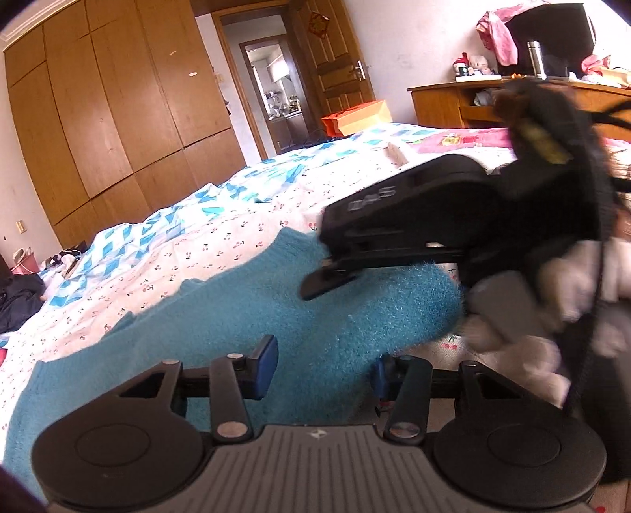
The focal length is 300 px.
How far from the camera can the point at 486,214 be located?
0.106 m

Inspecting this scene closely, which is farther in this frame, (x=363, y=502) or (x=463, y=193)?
(x=463, y=193)

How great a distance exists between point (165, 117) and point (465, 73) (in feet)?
6.484

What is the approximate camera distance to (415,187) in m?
0.108

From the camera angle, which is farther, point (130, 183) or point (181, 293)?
point (130, 183)

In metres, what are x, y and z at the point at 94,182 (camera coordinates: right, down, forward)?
(-1.632, -0.672, 1.608)

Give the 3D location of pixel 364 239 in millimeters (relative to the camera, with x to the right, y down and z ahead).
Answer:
(21, -16, 133)

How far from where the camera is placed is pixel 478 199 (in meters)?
0.101

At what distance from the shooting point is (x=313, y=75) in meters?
2.511

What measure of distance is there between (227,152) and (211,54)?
41.05 inches

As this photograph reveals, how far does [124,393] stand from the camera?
0.071 metres

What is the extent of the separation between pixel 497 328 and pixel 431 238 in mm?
51

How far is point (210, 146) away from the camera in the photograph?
6.394 feet

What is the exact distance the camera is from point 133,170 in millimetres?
1730

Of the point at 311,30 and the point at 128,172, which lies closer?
the point at 128,172

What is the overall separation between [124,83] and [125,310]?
209.9 centimetres

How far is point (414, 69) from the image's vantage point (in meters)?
1.685

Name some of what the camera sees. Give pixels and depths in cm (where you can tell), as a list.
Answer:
- fuzzy teal sweater (243, 312): 23.8 cm
- wooden wardrobe (111, 111): 147.0 cm
- blue-and-white quilt (150, 233)
- cherry-print bedsheet (221, 237): 44.0 cm
